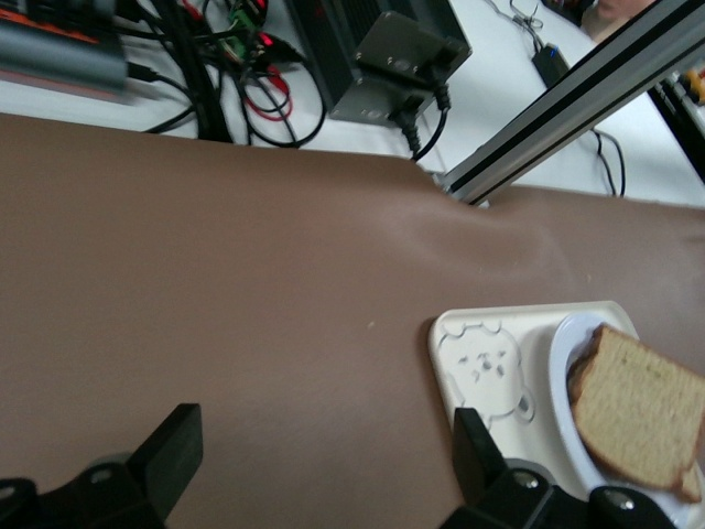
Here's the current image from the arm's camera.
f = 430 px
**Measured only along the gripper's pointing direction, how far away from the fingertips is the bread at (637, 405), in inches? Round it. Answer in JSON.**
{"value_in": 9}

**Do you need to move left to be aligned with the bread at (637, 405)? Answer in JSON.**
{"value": false}

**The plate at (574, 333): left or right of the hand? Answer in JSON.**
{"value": "right"}

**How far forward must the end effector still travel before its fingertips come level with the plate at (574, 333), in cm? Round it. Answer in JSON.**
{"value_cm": 28}

